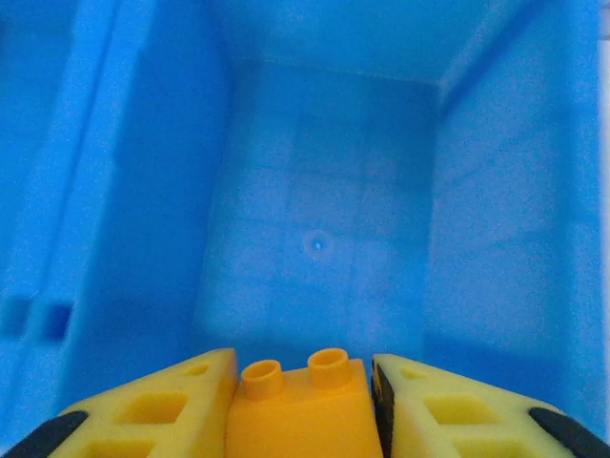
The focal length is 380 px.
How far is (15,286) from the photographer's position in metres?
0.099

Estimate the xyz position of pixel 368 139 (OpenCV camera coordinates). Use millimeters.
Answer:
(41, -54, 225)

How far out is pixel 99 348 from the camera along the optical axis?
0.112 m

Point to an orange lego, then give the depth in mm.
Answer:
(297, 415), 72 mm

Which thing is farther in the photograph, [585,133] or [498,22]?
[498,22]

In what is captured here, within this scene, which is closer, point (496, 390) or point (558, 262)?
point (496, 390)

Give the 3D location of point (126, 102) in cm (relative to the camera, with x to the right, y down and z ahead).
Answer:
(-5.2, -3.8, 11.1)

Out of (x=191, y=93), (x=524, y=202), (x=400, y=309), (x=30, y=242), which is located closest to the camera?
(x=30, y=242)

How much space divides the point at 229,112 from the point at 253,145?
0.97 inches

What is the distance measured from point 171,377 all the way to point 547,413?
2.71 inches

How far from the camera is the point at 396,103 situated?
0.751 ft

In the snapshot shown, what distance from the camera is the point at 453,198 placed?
0.190 meters

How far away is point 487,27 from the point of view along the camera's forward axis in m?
0.173

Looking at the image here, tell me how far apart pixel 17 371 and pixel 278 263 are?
132 millimetres

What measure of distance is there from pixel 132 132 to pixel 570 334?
0.456 ft

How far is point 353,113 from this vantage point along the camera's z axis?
0.228 m

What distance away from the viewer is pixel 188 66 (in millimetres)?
155

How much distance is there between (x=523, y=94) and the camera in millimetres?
139
